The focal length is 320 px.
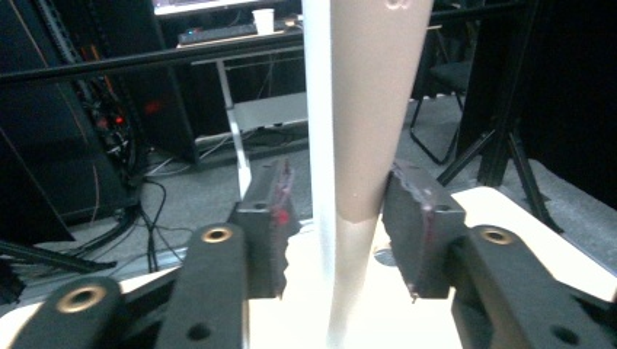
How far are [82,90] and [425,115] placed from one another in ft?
6.258

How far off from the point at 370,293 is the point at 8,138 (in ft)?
4.493

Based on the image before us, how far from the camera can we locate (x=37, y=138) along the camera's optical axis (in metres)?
1.171

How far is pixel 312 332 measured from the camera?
37.4cm

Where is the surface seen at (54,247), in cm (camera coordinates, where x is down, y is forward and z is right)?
(30.4, 130.0, -105.5)

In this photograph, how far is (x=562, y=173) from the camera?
4.107 ft

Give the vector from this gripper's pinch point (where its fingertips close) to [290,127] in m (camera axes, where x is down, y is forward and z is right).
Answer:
(-0.314, 1.925, -0.128)

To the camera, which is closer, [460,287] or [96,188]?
[460,287]

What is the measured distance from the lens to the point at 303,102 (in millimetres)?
1557

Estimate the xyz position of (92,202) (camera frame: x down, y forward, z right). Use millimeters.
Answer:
(120, 1343, -927)

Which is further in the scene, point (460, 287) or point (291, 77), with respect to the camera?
point (291, 77)

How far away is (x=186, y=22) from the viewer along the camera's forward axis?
1.308 metres

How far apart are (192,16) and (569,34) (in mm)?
1399

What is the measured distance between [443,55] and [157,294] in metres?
2.052

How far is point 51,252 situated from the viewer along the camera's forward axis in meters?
1.078

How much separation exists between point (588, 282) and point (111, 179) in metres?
1.506

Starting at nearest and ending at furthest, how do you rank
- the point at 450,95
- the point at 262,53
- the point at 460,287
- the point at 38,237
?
the point at 460,287 < the point at 262,53 < the point at 38,237 < the point at 450,95

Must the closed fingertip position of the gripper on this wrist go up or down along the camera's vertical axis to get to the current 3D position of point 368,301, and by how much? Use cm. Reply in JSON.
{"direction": "down", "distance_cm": 15.4}

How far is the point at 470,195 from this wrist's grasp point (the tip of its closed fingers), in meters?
0.512

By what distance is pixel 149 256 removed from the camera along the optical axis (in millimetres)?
1233

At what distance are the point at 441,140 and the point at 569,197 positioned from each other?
662 millimetres

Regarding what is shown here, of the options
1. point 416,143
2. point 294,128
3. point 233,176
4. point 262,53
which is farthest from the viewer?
point 294,128

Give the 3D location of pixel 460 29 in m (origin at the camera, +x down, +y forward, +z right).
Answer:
(-0.763, 1.647, 0.797)

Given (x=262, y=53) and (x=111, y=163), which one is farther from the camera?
(x=111, y=163)

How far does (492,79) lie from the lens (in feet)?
3.929

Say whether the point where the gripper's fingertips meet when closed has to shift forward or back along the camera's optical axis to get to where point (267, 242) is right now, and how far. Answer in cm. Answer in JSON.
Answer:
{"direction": "back", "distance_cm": 3.8}

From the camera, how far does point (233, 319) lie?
0.050m
